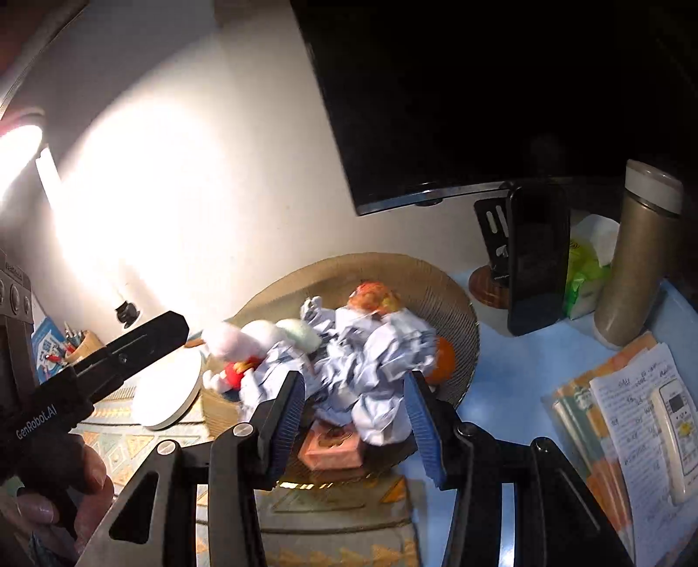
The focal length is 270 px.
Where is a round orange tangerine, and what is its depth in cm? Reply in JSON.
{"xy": [443, 360], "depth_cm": 19.3}
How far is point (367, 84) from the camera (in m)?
0.138
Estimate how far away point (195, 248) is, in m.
0.319
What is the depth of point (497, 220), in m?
0.278
